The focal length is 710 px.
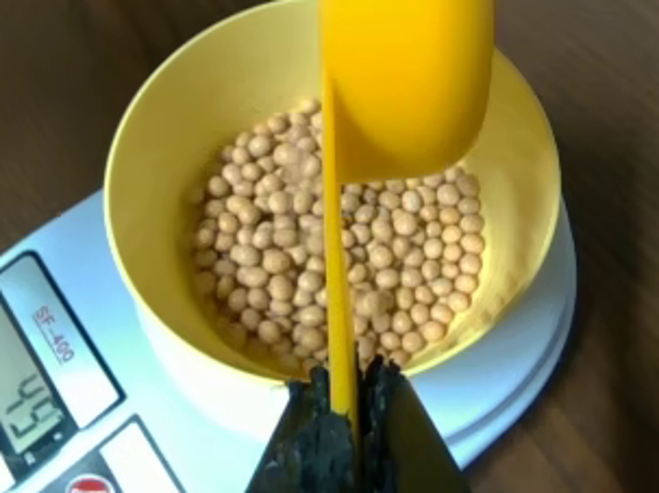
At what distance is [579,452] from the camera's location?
231mm

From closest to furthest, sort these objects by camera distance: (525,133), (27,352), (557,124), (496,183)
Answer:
(525,133) → (496,183) → (27,352) → (557,124)

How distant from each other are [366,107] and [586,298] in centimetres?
16.2

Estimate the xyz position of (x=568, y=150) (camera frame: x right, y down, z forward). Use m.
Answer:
(0.096, -0.038, 0.278)

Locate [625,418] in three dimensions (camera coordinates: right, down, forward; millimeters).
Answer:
(97, 56, 234)

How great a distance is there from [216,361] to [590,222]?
162 mm

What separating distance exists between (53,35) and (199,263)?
0.18 meters

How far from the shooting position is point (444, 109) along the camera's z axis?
122 millimetres

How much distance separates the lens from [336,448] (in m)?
0.08

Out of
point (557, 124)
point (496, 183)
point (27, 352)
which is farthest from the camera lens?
point (557, 124)

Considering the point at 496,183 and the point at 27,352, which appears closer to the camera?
the point at 496,183

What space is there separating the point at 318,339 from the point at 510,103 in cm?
8.5

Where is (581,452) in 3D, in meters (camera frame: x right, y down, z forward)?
(0.081, 0.066, 0.231)

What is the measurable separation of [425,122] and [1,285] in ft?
0.60

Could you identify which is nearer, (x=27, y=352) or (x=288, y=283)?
(x=288, y=283)

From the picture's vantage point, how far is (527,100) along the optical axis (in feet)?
0.62

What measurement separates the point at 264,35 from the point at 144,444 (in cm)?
13.0

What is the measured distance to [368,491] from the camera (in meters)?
0.07

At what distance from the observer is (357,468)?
3.07 inches

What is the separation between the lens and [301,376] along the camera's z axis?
7.72 inches

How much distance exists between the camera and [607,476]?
22.8 cm

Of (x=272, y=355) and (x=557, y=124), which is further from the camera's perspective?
(x=557, y=124)

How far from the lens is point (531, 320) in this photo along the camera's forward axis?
211 mm
